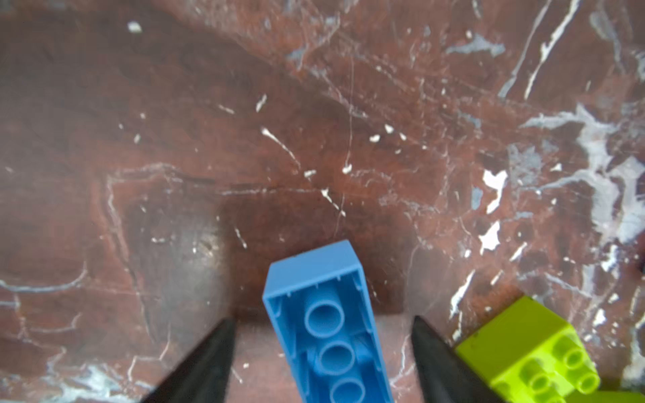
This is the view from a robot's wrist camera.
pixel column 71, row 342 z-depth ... 9.2 cm.
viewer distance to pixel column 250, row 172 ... 8.4 cm.
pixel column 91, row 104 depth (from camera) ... 7.4 cm.
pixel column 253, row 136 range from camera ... 8.1 cm.
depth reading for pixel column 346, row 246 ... 8.2 cm.
